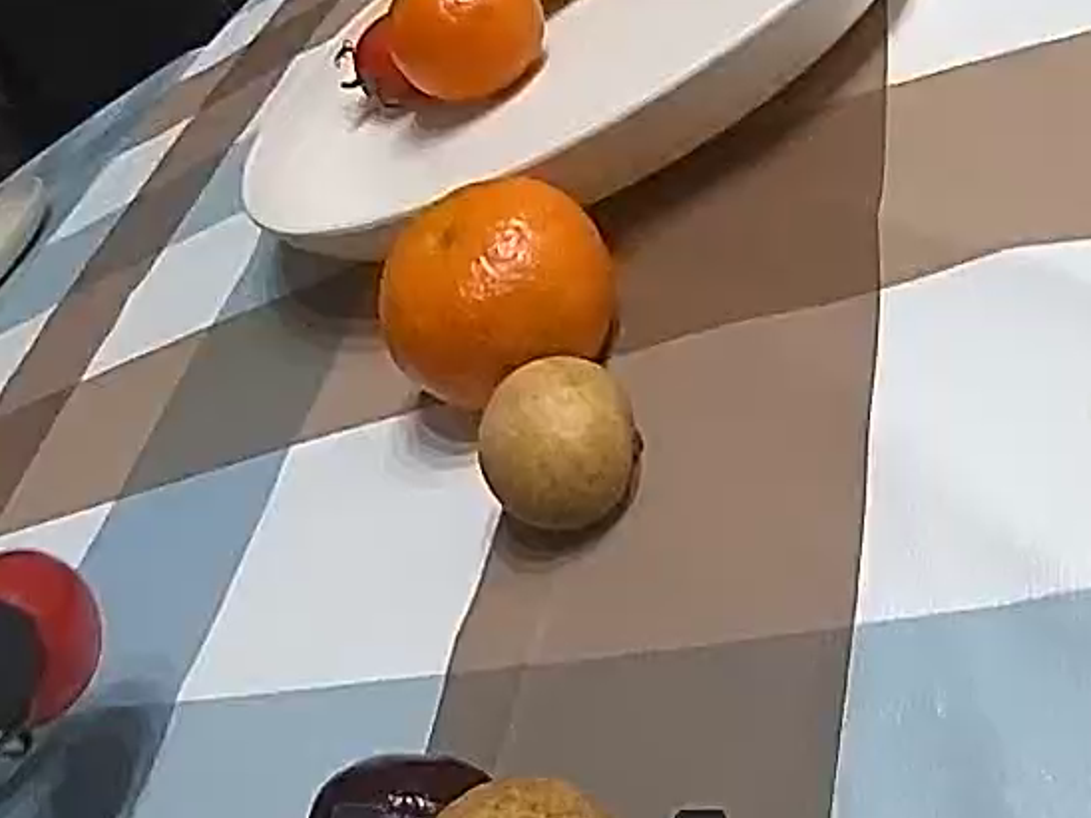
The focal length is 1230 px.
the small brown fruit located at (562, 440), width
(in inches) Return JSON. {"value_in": 0.9}
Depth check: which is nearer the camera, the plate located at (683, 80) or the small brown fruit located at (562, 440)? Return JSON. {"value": "small brown fruit"}
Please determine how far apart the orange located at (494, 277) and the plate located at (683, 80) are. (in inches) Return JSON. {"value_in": 2.1}
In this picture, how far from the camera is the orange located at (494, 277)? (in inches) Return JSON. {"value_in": 7.7}
